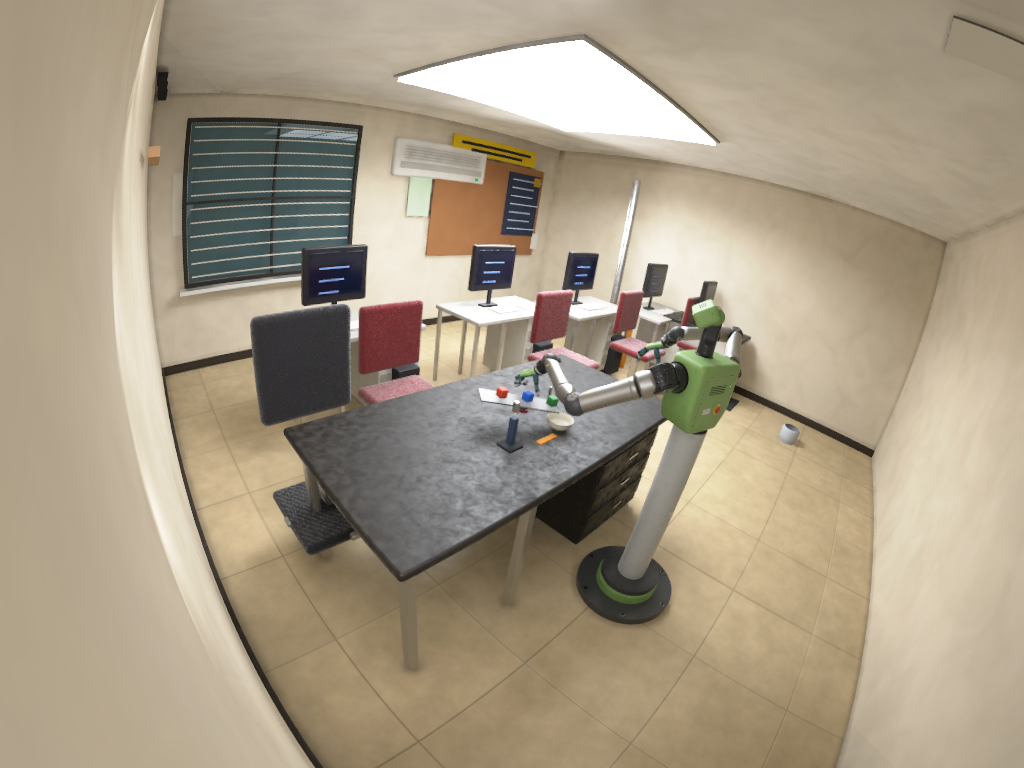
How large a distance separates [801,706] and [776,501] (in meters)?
1.887

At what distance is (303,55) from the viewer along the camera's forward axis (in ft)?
6.578

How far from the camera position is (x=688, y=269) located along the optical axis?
5.188 metres

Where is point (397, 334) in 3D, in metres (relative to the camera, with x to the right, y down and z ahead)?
(-0.719, -0.311, 2.625)

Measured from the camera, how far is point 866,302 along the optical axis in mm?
3664

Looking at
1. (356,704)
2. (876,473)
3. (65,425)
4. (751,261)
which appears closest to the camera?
(65,425)

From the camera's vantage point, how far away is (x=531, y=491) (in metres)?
1.576

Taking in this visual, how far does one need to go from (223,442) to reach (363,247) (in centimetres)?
179.0

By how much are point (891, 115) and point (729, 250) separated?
3.694m

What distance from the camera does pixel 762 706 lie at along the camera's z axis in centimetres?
138.8

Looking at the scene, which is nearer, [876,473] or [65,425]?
[65,425]

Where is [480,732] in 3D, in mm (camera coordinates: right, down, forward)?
(-123, 1366, 1297)

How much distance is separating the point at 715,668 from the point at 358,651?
168.4 centimetres

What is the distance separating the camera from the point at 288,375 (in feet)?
5.626

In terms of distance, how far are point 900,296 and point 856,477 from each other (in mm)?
2089

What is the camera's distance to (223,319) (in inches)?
142.61

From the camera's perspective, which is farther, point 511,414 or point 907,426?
point 907,426

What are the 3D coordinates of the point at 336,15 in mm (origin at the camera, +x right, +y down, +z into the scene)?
(-865, -1817, 1442)

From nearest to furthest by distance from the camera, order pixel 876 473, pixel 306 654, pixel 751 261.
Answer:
pixel 306 654 < pixel 876 473 < pixel 751 261

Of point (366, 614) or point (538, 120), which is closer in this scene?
point (366, 614)

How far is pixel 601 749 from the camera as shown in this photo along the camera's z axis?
125.6cm

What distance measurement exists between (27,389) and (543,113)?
411.8cm

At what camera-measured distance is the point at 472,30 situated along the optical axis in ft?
5.550
